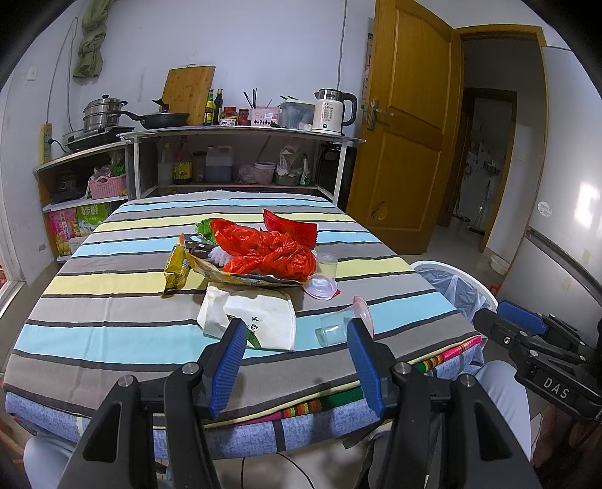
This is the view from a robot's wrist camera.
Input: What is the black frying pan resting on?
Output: The frying pan is on the counter against the back wall.
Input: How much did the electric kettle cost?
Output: I can't tell its price from a photo.
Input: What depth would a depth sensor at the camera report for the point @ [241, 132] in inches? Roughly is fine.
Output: 37 inches
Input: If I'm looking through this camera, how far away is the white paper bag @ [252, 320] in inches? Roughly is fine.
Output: 8 inches
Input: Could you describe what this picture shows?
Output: It shows a room with a striped cloth-covered table holding crumpled bags, wrappers and plastic cups, with black robot grippers in front, a kitchen counter behind and an open door to the right.
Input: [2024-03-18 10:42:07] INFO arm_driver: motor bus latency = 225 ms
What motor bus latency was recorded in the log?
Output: The log recorded a motor bus latency of 225 ms.
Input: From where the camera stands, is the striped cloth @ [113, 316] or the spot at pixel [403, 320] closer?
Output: The striped cloth @ [113, 316]
